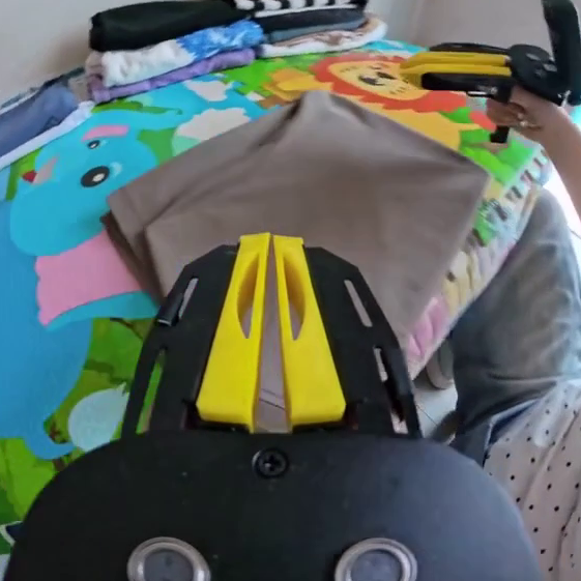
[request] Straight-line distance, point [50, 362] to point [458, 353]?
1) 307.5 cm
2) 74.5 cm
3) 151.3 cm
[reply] 2
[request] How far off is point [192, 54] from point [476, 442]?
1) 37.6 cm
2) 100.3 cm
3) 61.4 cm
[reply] 2
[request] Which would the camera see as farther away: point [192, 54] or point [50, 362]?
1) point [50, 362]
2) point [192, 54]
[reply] 2
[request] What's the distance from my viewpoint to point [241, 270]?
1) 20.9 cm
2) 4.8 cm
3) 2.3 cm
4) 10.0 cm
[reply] 4
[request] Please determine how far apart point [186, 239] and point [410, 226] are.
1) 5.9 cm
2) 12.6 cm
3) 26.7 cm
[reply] 3
